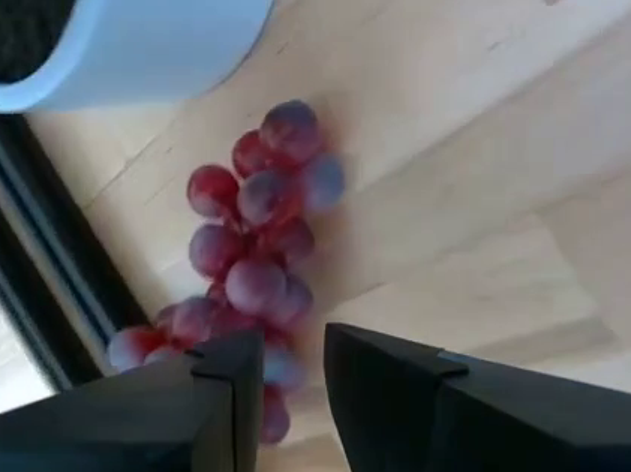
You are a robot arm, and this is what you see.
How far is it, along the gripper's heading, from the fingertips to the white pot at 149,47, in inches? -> Roughly 1.2 in.
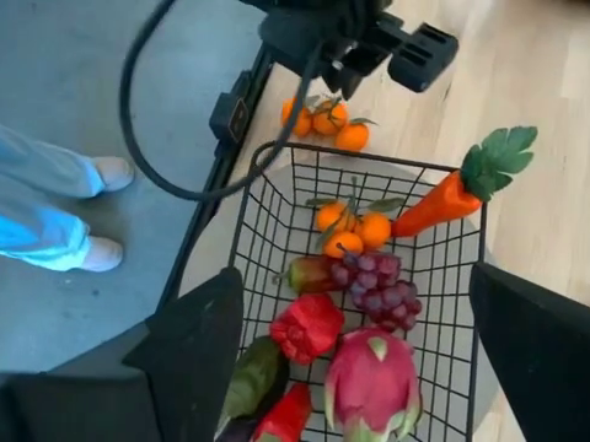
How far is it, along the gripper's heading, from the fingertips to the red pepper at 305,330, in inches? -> Roughly 8.9 in.
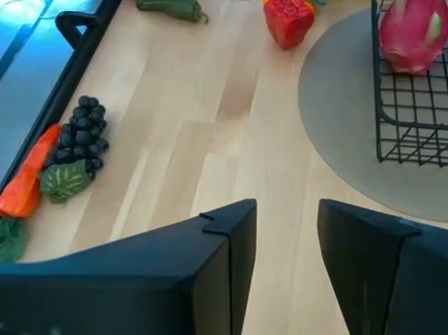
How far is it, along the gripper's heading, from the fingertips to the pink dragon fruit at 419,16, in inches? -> Roughly 13.6 in.
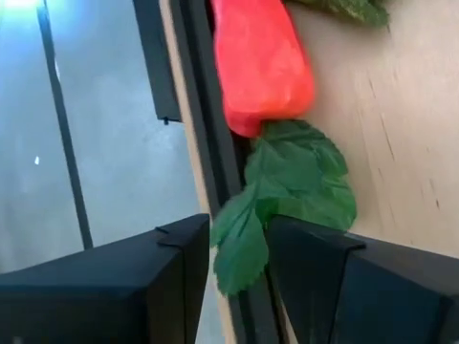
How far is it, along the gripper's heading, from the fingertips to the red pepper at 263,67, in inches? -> Roughly 1.0 in.
